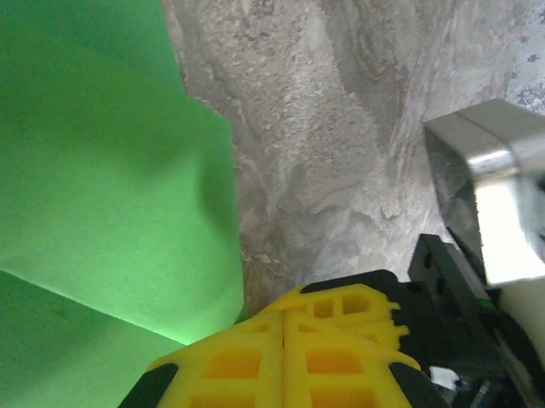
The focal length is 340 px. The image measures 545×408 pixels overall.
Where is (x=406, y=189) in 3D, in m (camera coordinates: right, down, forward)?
(0.096, -0.011, 0.247)

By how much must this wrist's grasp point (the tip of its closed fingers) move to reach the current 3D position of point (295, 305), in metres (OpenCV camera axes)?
(0.006, 0.005, 0.038)

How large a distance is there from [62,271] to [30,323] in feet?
0.043

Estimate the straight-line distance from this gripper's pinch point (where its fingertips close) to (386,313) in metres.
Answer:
0.043

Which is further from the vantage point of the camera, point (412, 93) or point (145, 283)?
point (412, 93)

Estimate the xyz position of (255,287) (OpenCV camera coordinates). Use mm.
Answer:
(-9, 34, 135)

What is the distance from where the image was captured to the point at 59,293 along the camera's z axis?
0.075 m

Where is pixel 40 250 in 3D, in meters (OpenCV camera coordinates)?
(-0.049, 0.010, 0.069)

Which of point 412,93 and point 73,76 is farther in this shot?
point 412,93

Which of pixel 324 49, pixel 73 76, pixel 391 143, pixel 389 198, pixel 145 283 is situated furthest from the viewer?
pixel 389 198

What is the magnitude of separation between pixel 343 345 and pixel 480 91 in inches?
14.94

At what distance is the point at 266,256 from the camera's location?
0.135m

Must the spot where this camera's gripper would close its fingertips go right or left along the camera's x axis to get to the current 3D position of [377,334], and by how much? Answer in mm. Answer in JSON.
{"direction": "right", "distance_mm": 31}

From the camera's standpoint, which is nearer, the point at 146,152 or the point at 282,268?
the point at 146,152

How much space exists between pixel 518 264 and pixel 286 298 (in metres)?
0.080

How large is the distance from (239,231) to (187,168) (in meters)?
0.038

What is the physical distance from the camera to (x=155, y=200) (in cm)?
8.4

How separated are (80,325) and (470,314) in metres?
0.115

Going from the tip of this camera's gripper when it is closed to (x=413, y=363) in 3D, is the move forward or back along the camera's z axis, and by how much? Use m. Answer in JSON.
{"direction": "back", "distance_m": 0.031}

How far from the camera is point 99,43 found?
0.069 meters

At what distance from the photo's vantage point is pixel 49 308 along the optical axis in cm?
7.5

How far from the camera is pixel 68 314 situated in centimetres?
7.8

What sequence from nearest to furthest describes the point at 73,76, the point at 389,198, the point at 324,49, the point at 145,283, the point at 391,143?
the point at 73,76 < the point at 145,283 < the point at 324,49 < the point at 391,143 < the point at 389,198

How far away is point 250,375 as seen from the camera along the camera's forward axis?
0.070 m

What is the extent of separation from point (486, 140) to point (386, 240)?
168mm

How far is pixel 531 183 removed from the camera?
6.9 cm

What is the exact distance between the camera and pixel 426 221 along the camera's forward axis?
31.6cm
